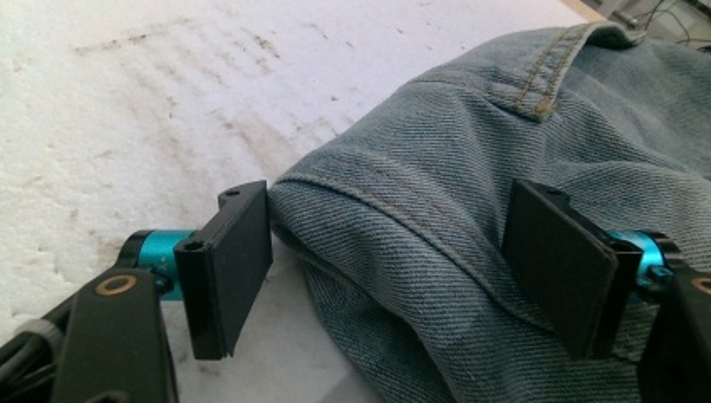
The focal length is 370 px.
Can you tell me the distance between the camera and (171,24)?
0.155m

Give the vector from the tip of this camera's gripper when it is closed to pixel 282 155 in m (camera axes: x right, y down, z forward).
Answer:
(-0.037, -0.019, 0.023)

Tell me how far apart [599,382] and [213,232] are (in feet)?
0.280

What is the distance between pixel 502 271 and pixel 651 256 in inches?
1.13

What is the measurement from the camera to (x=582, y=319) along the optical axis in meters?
0.067

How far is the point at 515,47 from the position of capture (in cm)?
12.3

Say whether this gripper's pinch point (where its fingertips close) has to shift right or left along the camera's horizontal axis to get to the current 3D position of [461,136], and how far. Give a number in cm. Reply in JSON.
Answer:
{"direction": "right", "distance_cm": 1.8}

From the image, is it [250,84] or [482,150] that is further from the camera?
[250,84]

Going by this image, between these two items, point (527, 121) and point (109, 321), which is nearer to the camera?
point (109, 321)

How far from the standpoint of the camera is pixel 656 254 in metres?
0.071

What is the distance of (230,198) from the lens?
84 millimetres

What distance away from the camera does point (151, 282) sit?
6.2cm

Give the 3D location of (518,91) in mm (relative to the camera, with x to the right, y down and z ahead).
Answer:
(46, -31, 102)

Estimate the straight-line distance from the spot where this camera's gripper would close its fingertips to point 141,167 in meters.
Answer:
0.078

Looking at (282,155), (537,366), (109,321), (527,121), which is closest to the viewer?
(109,321)

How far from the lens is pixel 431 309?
79 millimetres

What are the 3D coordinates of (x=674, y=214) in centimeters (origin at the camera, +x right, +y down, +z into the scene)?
(8.3, 0.3, 9.4)

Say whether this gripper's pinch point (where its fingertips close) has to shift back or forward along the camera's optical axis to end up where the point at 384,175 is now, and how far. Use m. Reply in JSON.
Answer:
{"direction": "back", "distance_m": 0.025}

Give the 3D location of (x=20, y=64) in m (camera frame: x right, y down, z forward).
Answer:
(-0.112, -0.046, 0.121)

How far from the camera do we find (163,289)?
7.1 centimetres

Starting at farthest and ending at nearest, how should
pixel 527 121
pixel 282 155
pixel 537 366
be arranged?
1. pixel 282 155
2. pixel 527 121
3. pixel 537 366

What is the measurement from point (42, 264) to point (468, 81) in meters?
0.125

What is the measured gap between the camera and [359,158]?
0.293ft

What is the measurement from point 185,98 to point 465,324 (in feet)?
0.401

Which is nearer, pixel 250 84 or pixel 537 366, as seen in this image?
pixel 537 366

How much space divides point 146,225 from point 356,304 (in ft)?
0.214
